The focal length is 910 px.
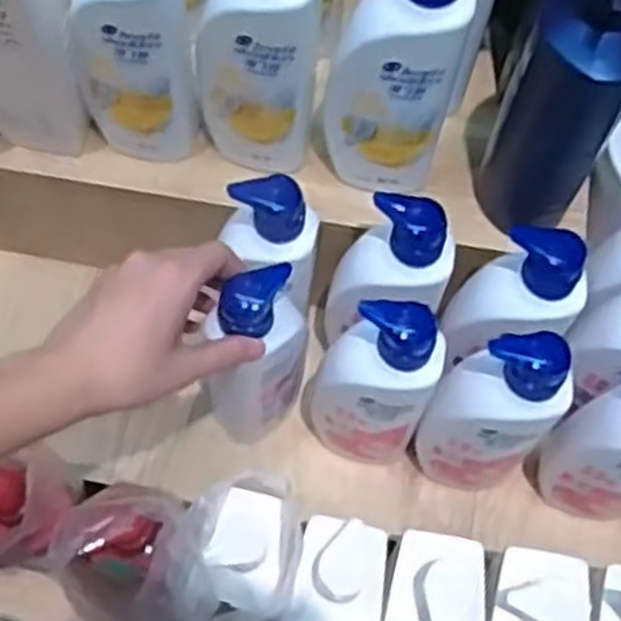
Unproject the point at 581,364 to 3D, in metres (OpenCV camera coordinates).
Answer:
(0.191, 0.039, 0.677)

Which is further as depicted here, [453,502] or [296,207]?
[453,502]

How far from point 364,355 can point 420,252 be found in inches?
3.12

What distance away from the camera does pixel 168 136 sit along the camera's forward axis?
0.674m

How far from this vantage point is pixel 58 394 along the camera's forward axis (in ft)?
1.566

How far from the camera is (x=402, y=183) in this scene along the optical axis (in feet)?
2.211

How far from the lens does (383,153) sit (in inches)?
25.78

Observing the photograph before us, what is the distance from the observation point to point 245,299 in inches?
22.90

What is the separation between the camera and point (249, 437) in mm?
766

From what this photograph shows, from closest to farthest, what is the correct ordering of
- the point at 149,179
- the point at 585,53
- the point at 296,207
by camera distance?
the point at 585,53
the point at 296,207
the point at 149,179

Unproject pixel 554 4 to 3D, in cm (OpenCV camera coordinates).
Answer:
(13.7, -17.4, 53.9)

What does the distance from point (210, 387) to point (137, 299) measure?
0.868 ft

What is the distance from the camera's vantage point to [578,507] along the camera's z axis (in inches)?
27.96

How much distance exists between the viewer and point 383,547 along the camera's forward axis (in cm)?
65.9

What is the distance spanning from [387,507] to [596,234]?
0.263 meters

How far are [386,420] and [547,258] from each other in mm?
156

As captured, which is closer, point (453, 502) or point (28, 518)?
point (28, 518)

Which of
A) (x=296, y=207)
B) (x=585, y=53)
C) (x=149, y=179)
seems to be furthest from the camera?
(x=149, y=179)

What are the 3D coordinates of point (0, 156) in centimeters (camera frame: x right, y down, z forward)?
(-24.1, -12.0, 69.3)

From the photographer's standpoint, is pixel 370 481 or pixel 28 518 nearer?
pixel 28 518

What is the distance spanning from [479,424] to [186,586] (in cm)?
22.4

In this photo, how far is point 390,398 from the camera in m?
0.627

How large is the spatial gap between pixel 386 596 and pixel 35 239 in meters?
0.403
